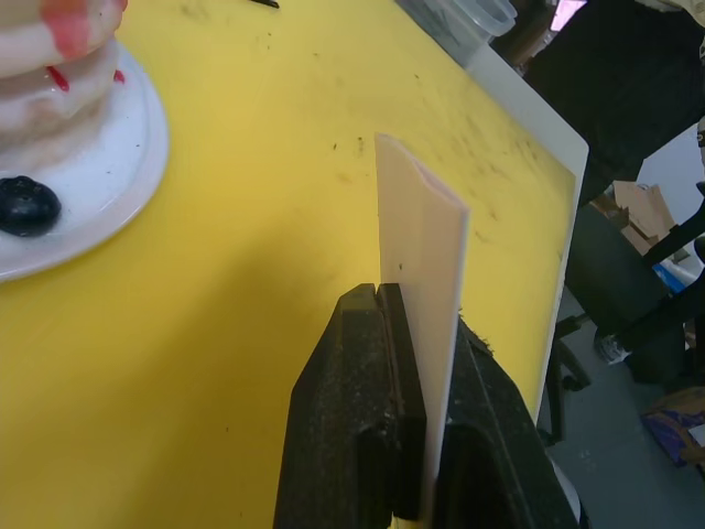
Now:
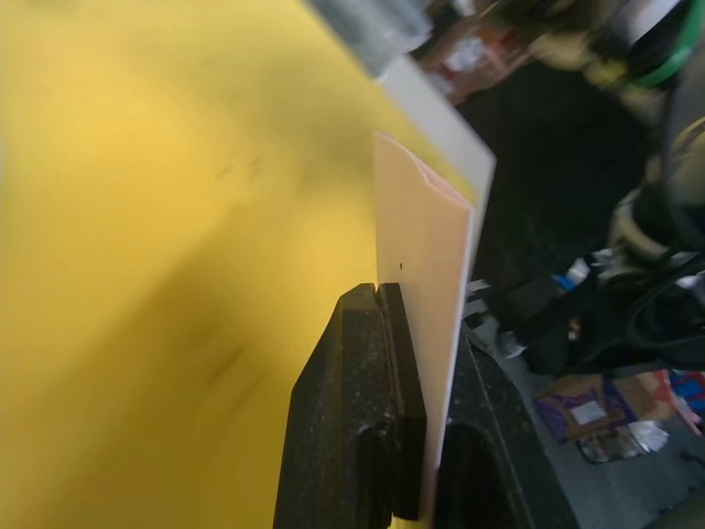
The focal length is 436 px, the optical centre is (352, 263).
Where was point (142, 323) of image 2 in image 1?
[268, 268]
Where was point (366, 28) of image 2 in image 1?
[452, 18]
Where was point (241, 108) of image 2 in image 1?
[340, 95]
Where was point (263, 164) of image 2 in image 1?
[362, 143]
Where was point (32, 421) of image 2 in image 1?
[192, 332]
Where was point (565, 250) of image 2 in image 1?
[674, 241]
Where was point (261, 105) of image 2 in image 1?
[357, 92]
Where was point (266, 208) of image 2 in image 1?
[365, 181]
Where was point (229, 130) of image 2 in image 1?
[331, 114]
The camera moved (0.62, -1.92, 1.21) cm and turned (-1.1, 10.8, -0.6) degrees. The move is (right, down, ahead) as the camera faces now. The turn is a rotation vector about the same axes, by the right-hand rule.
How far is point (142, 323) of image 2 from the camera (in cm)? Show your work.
In image 1: (268, 268)
Lens distortion: small
With the camera's turn undone = (268, 268) rotated by (1.1, -10.8, 0.6) degrees = (178, 258)
Disparity in y = 258 − 323 = -65 px
Pixels from centre = 258 − 263 = -5 px
Depth = (focal length × move down − pixels from centre × move ahead) ÷ disparity = (436 × (-1.92) − (-5) × 1.21) ÷ (-65) = (-837.12 − (-6.05)) ÷ (-65) = -831.07 ÷ (-65) = 12.8 cm
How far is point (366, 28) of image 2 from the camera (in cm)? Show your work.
In image 1: (452, 18)
Lens distortion: small
With the camera's turn undone = (452, 18) rotated by (1.1, -10.8, 0.6) degrees = (371, 14)
Disparity in y = 14 − 28 = -14 px
Pixels from centre = 14 − 263 = -249 px
Depth = (focal length × move down − pixels from centre × move ahead) ÷ disparity = (436 × (-1.92) − (-249) × 1.21) ÷ (-14) = (-837.12 − (-301.29)) ÷ (-14) = -535.83 ÷ (-14) = 38.3 cm
